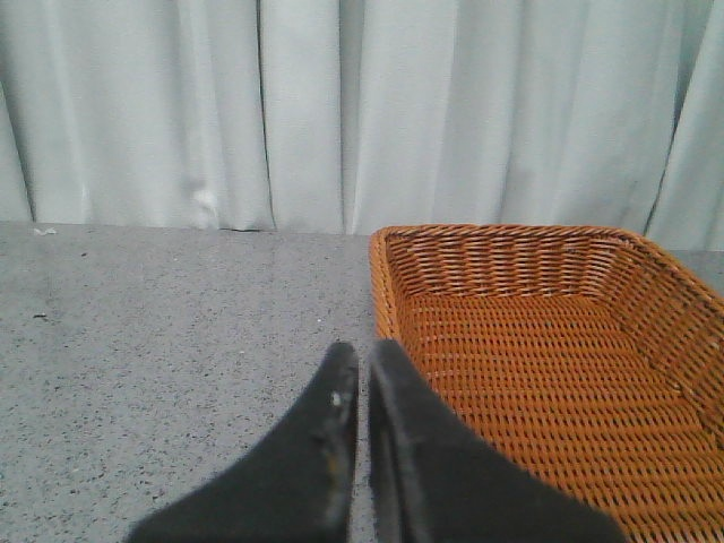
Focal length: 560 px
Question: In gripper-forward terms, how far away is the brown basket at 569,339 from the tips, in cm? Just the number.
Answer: 27.8

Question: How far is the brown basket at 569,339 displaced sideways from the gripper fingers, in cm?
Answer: right: 16.3

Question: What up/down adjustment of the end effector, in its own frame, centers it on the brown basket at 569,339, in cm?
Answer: down: 14.4

